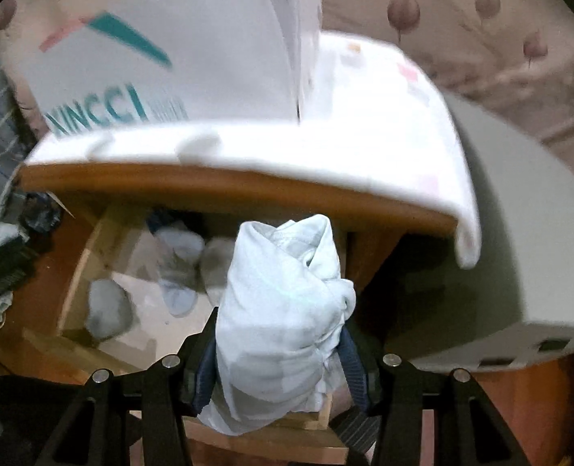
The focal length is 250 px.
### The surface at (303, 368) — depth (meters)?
roughly 0.087 m

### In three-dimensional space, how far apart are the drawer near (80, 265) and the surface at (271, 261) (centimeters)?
roughly 35.1 cm

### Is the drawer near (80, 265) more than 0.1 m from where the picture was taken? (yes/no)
yes

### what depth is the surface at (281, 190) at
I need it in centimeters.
roughly 15.0 cm

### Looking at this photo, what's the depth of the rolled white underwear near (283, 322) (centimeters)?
roughly 8.4 cm

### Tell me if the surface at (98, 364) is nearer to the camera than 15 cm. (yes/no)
no

